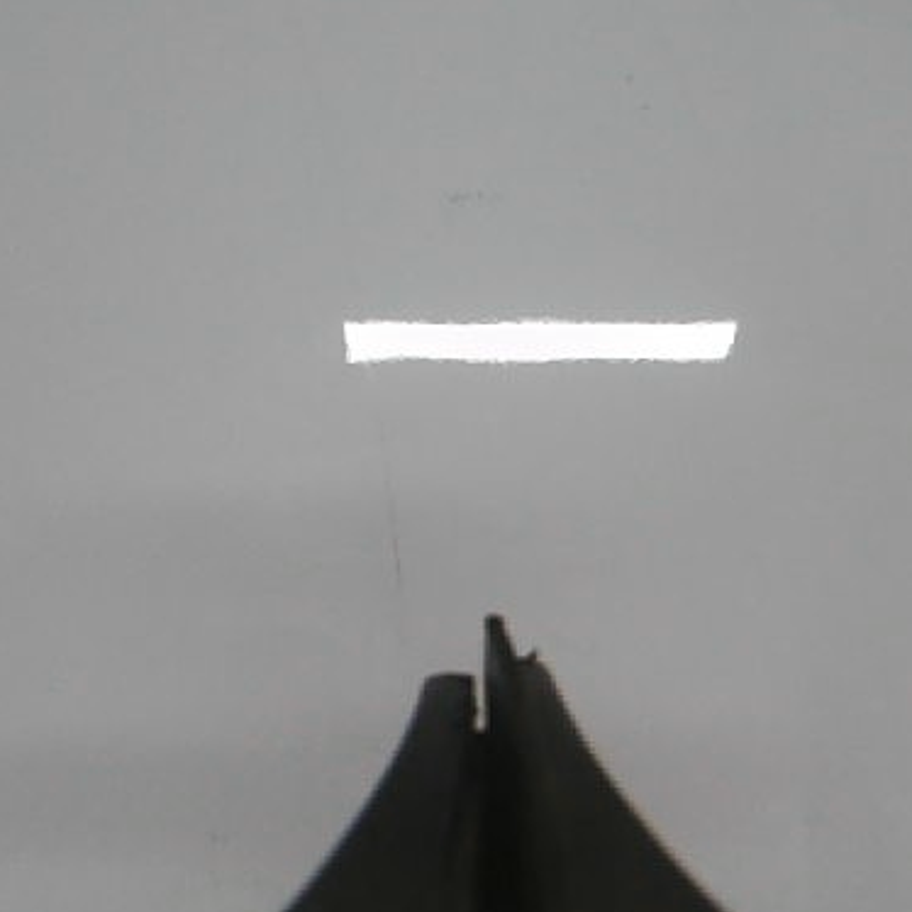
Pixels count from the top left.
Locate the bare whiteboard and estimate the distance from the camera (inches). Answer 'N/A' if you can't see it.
(64,167), 12.5in
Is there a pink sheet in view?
no
